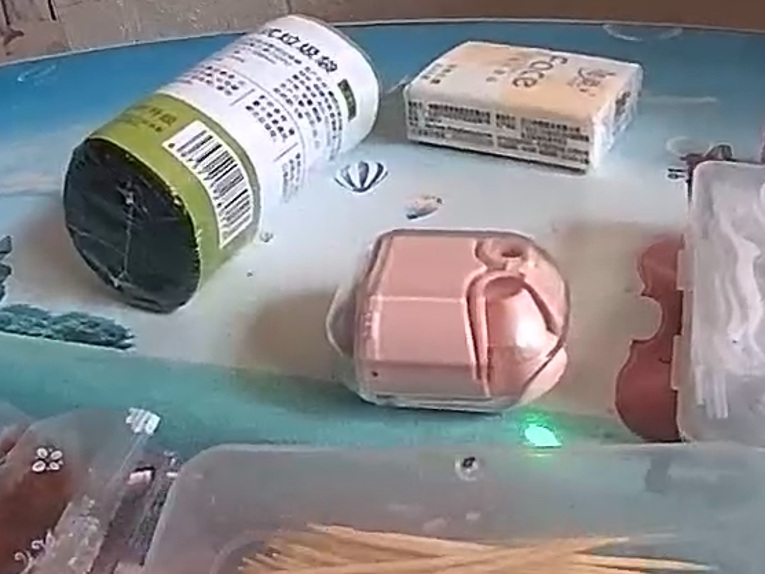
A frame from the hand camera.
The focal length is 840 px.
(1) The tissue pack is fixed. To meet it, should the pink case at (456, 313) go farther from the camera or closer to the camera? Pick one of those two.
A. farther
B. closer
Solution: A.
(2) Compared with 0.1 m, is the pink case at (456, 313) narrower?
A. Yes
B. No
Solution: A.
(3) To reach the pink case at (456, 313), which vertical direction in the picture must the tissue pack travel?
A. down
B. up
Solution: A.
